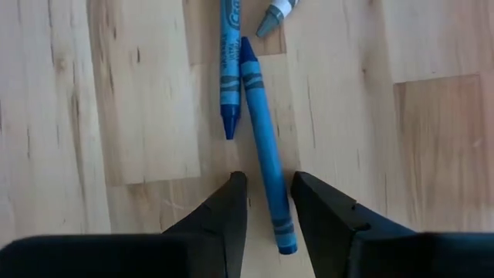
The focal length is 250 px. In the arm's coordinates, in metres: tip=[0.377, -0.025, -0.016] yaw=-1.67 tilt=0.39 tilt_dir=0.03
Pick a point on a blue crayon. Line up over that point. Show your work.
Blue crayon: at (265, 150)
Where the gripper would land: (276, 181)
Gap right in the picture ≈ -0.004 m
Gap up in the picture ≈ 0.014 m
Picture right, in the arm's axes = (cos(yaw), sin(yaw)) = (cos(-1.67), sin(-1.67)) = (-0.099, -0.995)
Picture up, in the arm's axes = (-sin(yaw), cos(yaw)) = (0.995, -0.099)
Move = gap right × picture right + gap up × picture up = -0.004 × (-0.099, -0.995) + 0.014 × (0.995, -0.099) = (0.014, 0.003) m
Target = tip + move = (0.377, -0.025) + (0.014, 0.003) = (0.391, -0.022) m
Length of the move = √(0.014² + 0.003²) = 0.014 m
Lined up already (within 0.02 m)? 0.014 < 0.02, so yes
